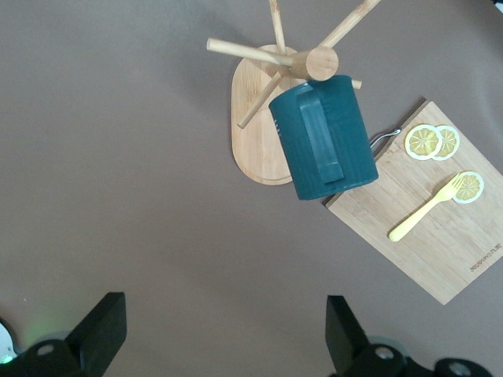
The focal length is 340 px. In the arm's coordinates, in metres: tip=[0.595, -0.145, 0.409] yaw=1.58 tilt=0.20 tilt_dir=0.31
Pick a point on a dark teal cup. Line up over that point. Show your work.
Dark teal cup: at (317, 115)
Going straight down, the gripper lands at: (226, 153)
Error right in the image: about 0.075 m
Error up in the image: about 0.082 m
Image right, in the arm's axes = (cos(yaw), sin(yaw)) = (cos(1.58), sin(1.58)) = (-0.009, 1.000)
Image up, in the arm's axes = (-sin(yaw), cos(yaw)) = (-1.000, -0.009)
Move = error right * image right + error up * image up = 0.075 * (-0.009, 1.000) + 0.082 * (-1.000, -0.009) = (-0.083, 0.074) m
Target = tip + move = (0.595, -0.145) + (-0.083, 0.074) = (0.512, -0.071) m
Length of the move = sqrt((-0.083)^2 + 0.074^2) = 0.111 m
Lined up before moving (within 0.02 m)? 0.111 >= 0.02, so no
